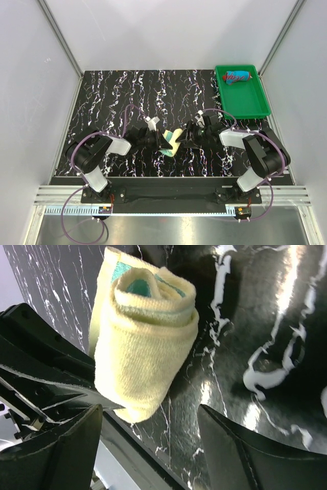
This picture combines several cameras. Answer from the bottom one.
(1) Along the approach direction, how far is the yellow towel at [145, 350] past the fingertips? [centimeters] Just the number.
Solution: 0.8
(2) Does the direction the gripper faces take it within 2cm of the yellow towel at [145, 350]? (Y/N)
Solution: N.
